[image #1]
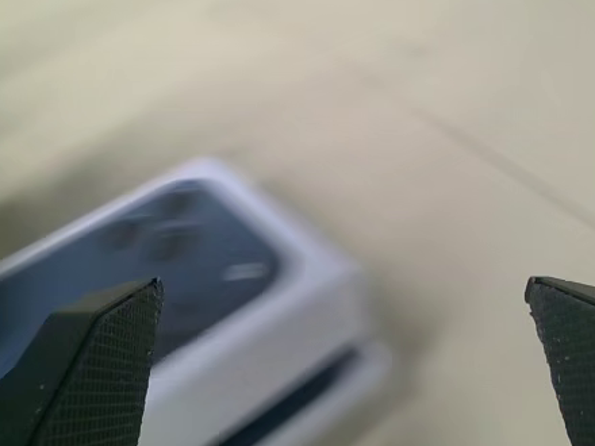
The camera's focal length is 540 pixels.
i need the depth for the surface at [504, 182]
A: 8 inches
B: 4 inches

A: 8 inches

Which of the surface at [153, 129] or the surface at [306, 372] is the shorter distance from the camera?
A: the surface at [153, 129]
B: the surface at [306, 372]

B: the surface at [306, 372]

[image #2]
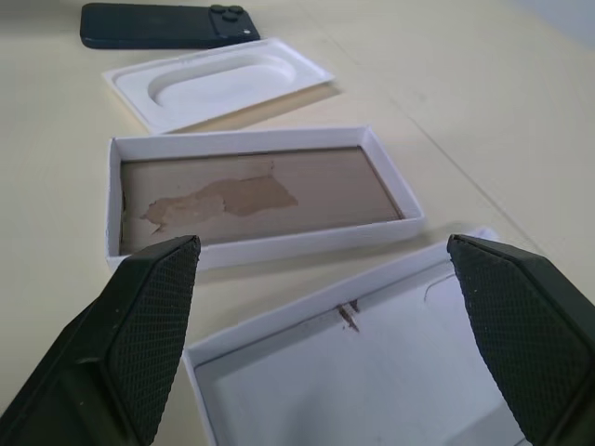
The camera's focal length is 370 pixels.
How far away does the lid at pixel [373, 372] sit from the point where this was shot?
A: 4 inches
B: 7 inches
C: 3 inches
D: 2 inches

B: 7 inches

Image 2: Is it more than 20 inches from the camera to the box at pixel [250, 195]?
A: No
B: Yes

A: No

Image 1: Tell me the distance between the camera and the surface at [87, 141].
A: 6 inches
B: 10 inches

B: 10 inches

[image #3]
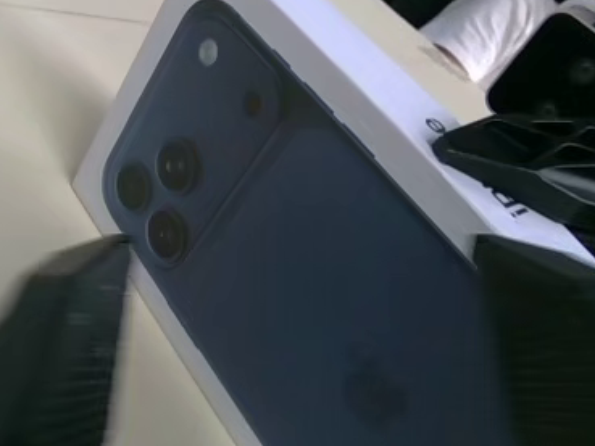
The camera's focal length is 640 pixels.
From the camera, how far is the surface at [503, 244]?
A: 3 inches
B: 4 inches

B: 4 inches

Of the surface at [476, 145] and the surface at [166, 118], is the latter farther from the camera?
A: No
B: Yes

B: Yes

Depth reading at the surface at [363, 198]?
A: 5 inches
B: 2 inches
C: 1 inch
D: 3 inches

A: 5 inches

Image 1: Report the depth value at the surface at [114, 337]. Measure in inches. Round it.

3 inches

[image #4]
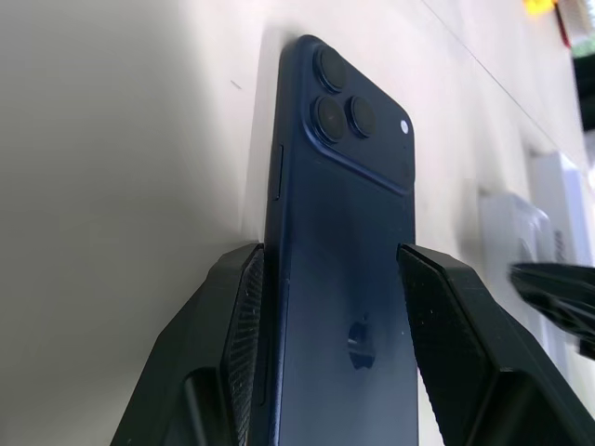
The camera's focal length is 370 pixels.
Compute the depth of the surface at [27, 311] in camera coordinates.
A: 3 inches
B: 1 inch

A: 3 inches

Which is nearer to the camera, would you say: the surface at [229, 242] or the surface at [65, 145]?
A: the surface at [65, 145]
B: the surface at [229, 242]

A: the surface at [65, 145]

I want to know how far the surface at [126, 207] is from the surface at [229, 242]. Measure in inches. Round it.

1 inch

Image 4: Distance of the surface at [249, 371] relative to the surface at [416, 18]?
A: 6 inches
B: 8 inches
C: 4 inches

B: 8 inches

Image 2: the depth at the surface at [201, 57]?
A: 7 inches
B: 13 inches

B: 13 inches

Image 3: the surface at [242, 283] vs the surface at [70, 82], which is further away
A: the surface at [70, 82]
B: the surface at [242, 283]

A: the surface at [70, 82]

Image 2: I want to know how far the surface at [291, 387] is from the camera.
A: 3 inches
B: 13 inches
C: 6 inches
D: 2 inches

C: 6 inches

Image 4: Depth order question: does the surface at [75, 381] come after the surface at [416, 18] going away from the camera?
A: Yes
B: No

B: No

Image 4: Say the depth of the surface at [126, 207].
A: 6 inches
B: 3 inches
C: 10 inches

B: 3 inches

